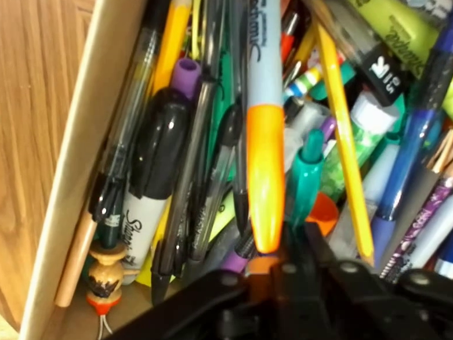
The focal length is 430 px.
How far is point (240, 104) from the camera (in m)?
0.16
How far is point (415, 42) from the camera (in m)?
0.17
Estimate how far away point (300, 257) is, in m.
0.14
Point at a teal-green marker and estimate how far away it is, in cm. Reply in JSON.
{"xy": [305, 183], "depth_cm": 15.9}
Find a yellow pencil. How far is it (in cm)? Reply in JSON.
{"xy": [345, 140], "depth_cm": 17.8}
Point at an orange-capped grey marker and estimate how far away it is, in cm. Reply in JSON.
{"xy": [265, 174], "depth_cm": 14.5}
